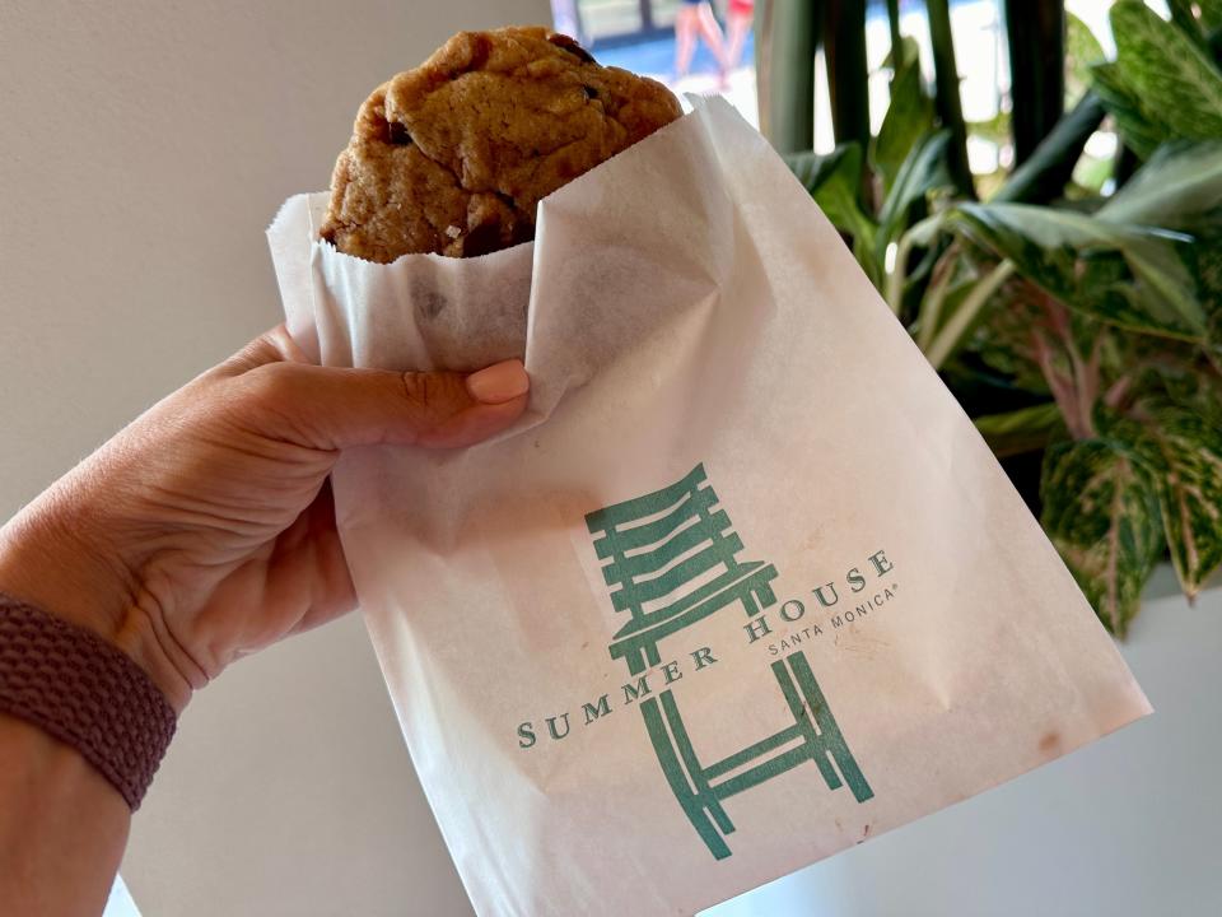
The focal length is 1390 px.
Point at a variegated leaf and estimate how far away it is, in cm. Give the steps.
Location: (1104, 524)
Edges: (1081, 442), (1127, 628)
Size in pixels = √((1127 - 1081)² + (628 - 442)²) = 192 px
True size ≈ 11.9 cm
Distance = focal length × true size / size in pixels = 1390 × 11.9 / 192 = 86.2 cm
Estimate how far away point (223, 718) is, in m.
0.974
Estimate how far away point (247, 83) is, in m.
0.896
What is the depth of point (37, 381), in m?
0.867
